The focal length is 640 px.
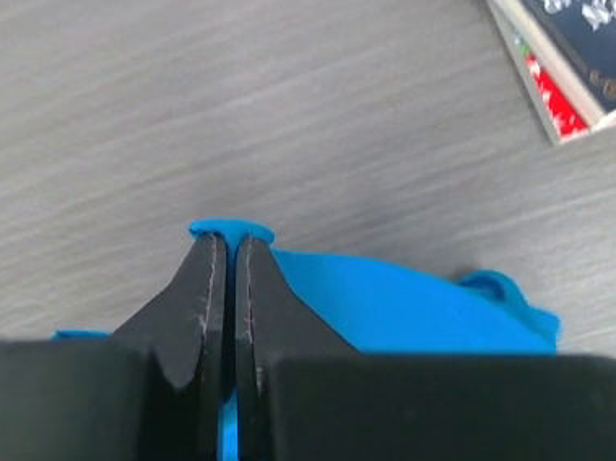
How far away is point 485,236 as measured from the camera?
38.4cm

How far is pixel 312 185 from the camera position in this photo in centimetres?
40.2

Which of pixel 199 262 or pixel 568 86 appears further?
pixel 568 86

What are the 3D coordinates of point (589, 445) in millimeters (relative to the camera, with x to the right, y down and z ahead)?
(14, 11, 34)

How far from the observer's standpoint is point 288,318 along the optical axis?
0.312 ft

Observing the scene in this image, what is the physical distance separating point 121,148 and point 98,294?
0.327ft

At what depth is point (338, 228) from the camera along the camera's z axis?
39.7 cm

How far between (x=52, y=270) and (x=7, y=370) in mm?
421

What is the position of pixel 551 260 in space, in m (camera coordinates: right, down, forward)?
(0.138, 0.016, 0.378)

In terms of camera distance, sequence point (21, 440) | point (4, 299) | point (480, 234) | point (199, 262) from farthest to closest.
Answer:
point (4, 299) > point (480, 234) > point (199, 262) > point (21, 440)

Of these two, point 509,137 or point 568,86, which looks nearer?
point 568,86

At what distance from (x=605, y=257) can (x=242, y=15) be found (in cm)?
26.7

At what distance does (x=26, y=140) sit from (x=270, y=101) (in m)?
0.18

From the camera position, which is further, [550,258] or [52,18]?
[52,18]

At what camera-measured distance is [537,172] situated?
383mm

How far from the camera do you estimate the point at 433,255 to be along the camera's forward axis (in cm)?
38.8

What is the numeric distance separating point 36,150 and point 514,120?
318 mm

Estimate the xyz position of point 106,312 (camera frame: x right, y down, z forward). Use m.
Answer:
(-0.133, 0.054, 0.416)

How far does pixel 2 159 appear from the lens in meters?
0.44

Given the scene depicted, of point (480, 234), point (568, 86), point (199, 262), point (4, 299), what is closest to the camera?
point (199, 262)

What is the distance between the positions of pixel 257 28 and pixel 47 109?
0.528ft

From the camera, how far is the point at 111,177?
42.3 centimetres

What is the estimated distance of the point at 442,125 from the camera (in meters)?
0.39
